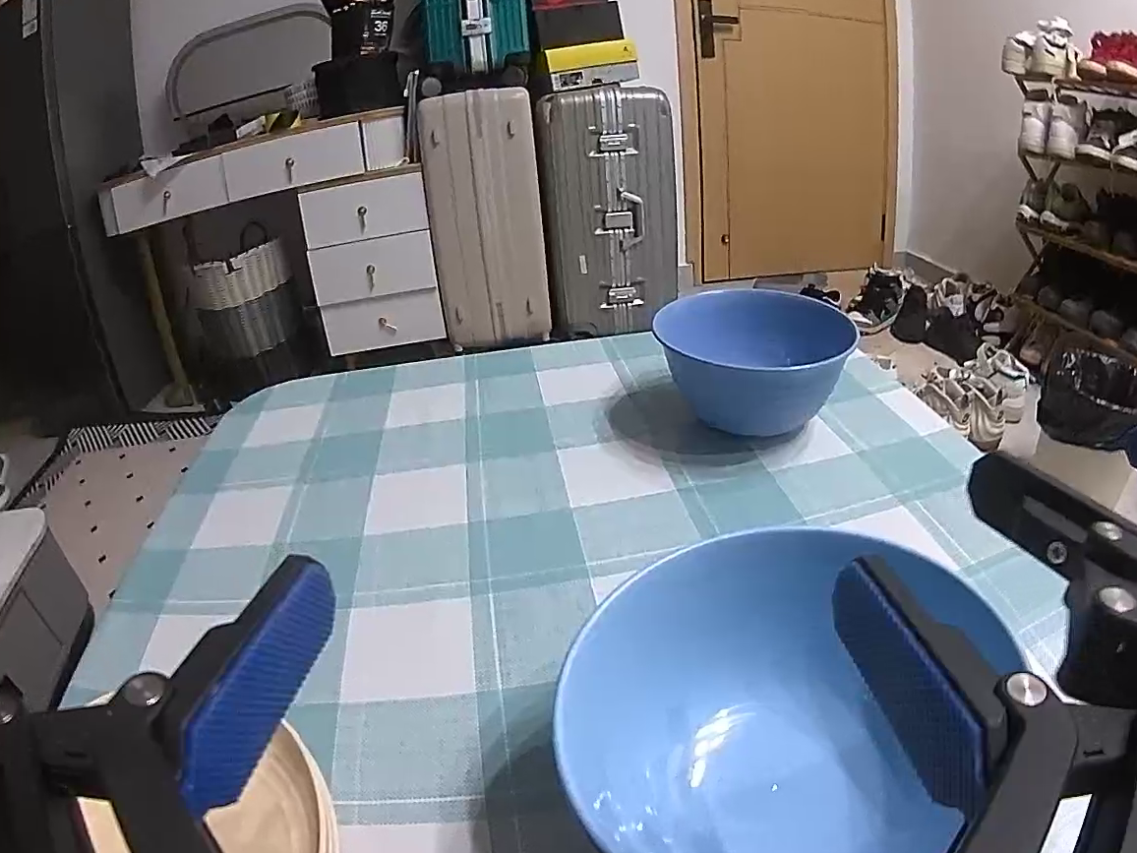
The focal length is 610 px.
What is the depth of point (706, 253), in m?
2.198
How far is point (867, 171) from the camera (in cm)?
214.9
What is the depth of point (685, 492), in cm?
42.6
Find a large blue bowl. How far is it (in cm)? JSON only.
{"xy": [797, 345], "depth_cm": 52.3}
